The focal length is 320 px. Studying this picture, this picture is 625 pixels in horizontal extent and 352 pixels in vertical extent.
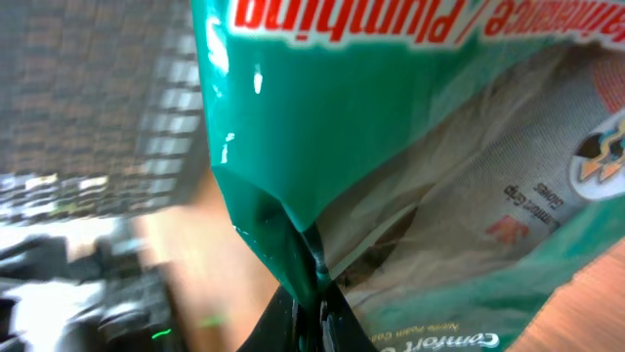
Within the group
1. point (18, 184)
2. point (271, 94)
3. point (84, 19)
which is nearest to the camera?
point (271, 94)

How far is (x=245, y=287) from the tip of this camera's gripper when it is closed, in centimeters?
30.4

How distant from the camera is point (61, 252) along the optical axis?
0.348 m

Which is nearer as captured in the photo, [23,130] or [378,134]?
[378,134]

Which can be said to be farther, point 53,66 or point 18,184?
point 18,184

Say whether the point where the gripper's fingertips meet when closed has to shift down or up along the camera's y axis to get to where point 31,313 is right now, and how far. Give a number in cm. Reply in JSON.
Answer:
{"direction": "down", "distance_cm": 11.5}

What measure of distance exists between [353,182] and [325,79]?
0.025 metres

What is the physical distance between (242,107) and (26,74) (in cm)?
34.7

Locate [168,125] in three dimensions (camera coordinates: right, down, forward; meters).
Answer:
(-0.181, -0.063, 0.404)

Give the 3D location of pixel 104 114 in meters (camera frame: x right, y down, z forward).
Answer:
(-0.229, -0.067, 0.352)

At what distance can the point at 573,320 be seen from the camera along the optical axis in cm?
15.3

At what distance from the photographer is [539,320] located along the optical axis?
163 millimetres

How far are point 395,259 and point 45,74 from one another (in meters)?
0.365

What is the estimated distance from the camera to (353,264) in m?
0.087

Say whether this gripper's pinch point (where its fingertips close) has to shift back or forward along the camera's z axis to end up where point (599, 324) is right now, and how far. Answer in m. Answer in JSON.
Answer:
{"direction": "forward", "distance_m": 0.052}

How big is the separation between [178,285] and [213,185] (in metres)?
0.201

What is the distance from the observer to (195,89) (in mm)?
392

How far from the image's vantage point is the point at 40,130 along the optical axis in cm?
32.6

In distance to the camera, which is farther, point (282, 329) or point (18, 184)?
point (18, 184)

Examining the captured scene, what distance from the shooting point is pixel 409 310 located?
0.099 m

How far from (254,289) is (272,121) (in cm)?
33.2

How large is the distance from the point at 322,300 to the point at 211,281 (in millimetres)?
406

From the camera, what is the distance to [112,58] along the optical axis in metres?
0.321

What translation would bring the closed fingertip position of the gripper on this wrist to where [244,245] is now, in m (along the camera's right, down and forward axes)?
(-0.078, 0.051, 0.288)

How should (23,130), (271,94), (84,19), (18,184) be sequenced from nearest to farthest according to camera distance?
(271,94)
(84,19)
(23,130)
(18,184)

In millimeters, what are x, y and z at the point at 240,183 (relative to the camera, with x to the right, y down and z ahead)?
(-15, 2, 69)

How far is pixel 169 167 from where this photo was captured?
449mm
